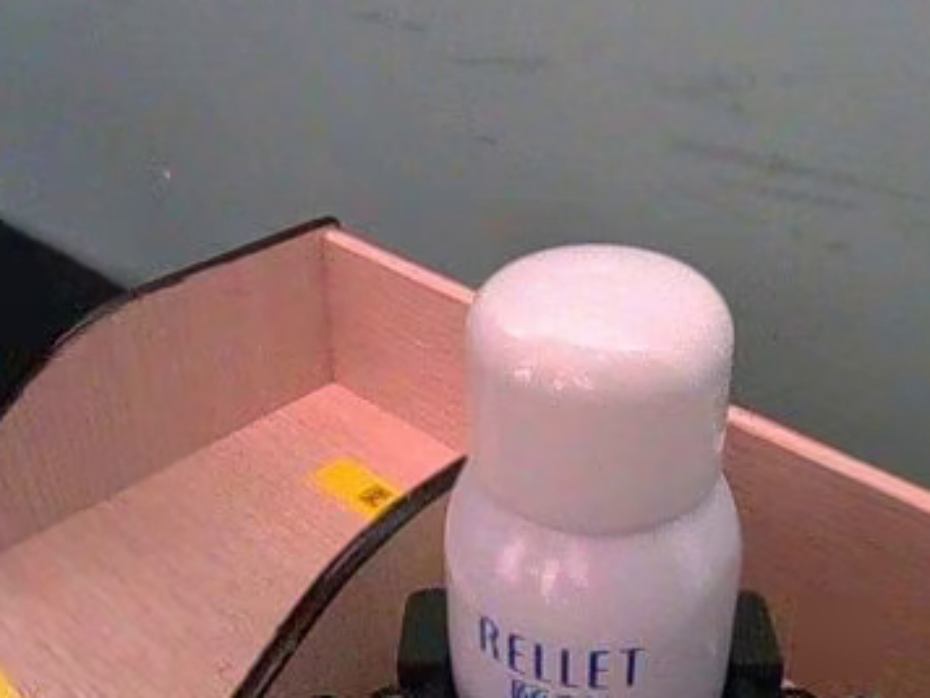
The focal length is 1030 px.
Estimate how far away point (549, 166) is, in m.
0.349
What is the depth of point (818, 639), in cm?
23.4
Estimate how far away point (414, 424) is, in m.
0.314
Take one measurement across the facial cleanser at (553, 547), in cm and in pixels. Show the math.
Real size ≈ 3.8 cm
Edge pixels: (445, 547), (740, 547)
Size in the image = 740 - 445 = 295 px
